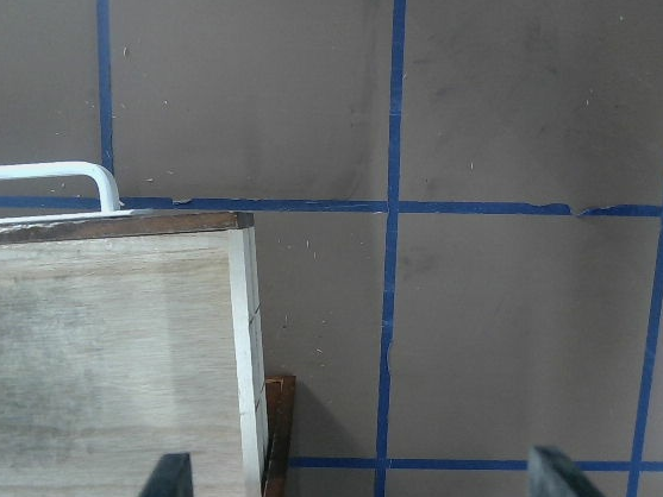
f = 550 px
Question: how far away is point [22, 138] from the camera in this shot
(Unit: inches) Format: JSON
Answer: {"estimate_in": 18.3}

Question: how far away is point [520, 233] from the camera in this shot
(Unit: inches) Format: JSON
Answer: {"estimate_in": 19.2}

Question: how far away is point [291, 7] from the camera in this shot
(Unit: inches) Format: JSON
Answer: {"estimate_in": 18.0}

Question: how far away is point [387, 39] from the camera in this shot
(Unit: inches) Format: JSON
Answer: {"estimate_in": 18.2}

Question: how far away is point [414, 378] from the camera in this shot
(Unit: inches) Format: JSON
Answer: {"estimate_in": 19.8}

